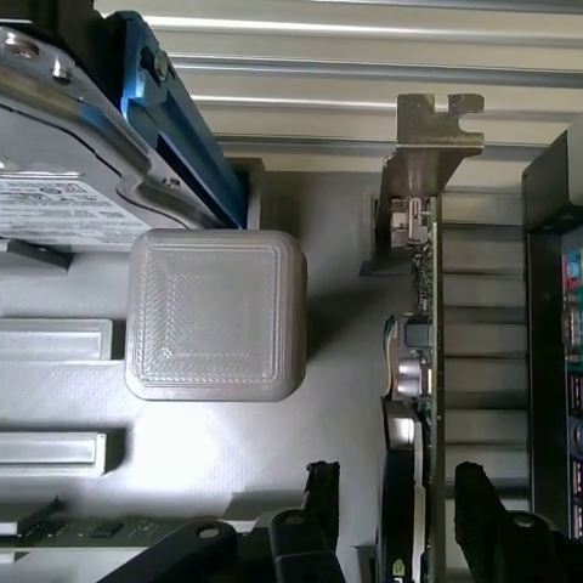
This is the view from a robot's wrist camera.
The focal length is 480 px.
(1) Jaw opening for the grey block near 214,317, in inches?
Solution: 1.1 inches
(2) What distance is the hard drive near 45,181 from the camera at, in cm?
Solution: 11.9 centimeters
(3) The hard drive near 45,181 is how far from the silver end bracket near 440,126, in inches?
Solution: 3.9 inches
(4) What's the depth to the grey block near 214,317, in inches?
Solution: 3.0 inches
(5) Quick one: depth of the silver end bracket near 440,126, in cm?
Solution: 10.3 centimeters
